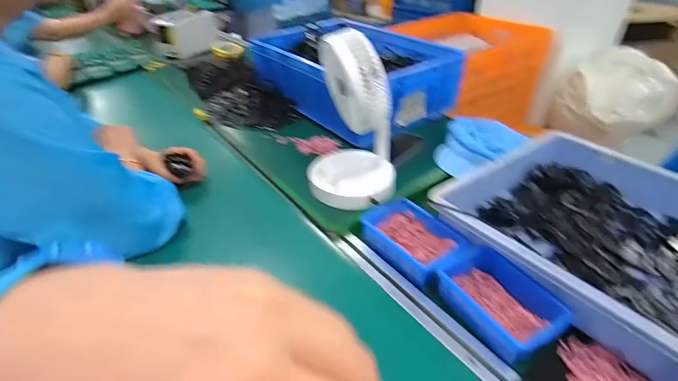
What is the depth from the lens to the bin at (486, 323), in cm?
51.5
